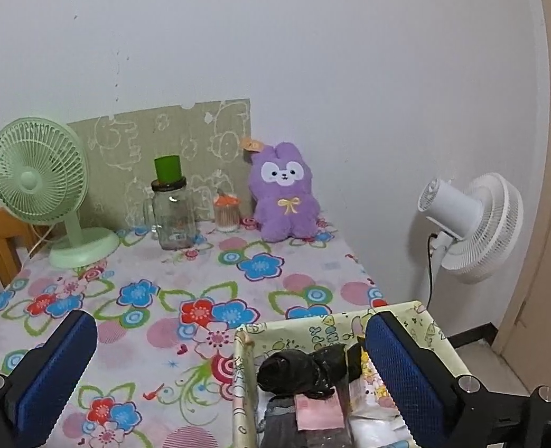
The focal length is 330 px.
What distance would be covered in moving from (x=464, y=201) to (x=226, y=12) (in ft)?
2.28

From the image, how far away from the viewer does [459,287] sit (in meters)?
1.08

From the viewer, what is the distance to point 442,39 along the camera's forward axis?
69.8cm

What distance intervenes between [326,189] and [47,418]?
2.582 ft

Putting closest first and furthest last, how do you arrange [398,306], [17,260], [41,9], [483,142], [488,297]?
1. [398,306]
2. [41,9]
3. [17,260]
4. [483,142]
5. [488,297]

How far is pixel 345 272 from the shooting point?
1.830 feet

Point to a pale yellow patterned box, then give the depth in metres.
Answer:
(333, 393), 0.259 metres

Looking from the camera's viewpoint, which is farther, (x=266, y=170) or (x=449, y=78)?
(x=449, y=78)

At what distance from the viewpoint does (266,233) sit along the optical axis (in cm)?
66.3

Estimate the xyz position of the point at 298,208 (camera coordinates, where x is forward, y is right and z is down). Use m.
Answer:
(0.660, 0.047, -0.030)

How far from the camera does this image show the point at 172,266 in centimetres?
58.7

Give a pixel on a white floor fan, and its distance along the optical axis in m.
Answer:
[470, 225], 0.691 m

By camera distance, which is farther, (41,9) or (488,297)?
(488,297)

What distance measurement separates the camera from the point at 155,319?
447 mm

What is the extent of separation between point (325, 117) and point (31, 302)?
0.75 m

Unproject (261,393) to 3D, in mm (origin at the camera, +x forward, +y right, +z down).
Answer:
(318, -11, 182)

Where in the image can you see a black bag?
(298, 369)

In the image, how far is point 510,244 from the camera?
0.59 metres

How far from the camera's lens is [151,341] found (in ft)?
1.33

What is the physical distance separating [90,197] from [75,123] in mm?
190
